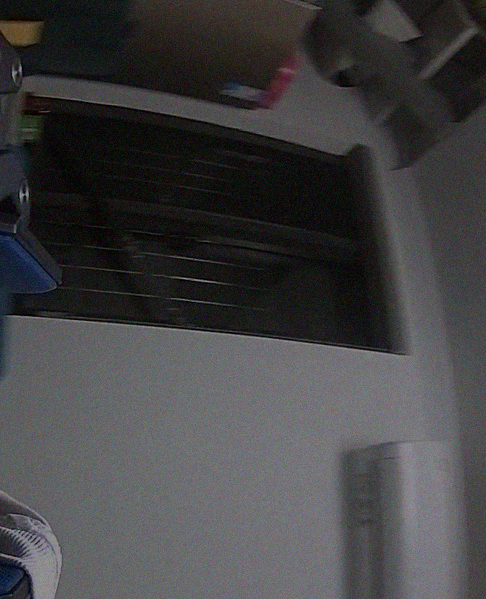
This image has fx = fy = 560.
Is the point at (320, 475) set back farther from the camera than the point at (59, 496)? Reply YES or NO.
YES
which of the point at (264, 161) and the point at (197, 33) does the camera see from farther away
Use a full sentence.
Of the point at (264, 161) and the point at (197, 33), the one farther from the camera is the point at (264, 161).
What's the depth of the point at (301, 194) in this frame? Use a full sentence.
The point at (301, 194) appears at a camera distance of 228 centimetres.
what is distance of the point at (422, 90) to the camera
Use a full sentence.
The point at (422, 90) lies at roughly 223 centimetres from the camera.
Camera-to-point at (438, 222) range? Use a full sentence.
The point at (438, 222) has a depth from the camera of 219 centimetres.
